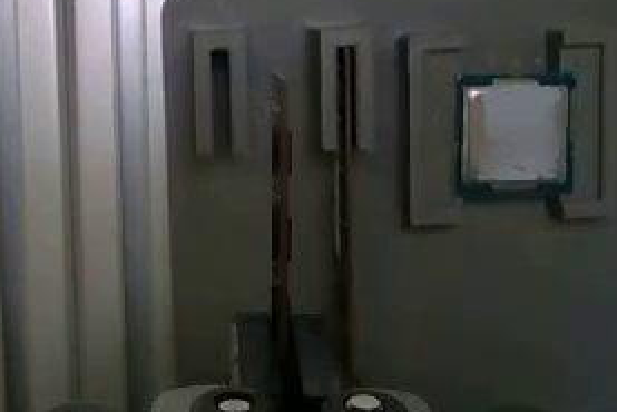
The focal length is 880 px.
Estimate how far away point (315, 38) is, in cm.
25.9
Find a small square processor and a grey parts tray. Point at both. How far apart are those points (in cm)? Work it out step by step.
Small square processor: at (513, 134), depth ≈ 26.1 cm
Grey parts tray: at (533, 301), depth ≈ 27.8 cm
Offset across the image ≈ 5.5 cm
Depth offset = 27.8 - 26.1 = 1.7 cm
Straight-line distance = √(offset across the image² + depth offset²) = √(5.5² + 1.7²) = 5.8 cm
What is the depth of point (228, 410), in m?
0.118
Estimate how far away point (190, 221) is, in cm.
27.2
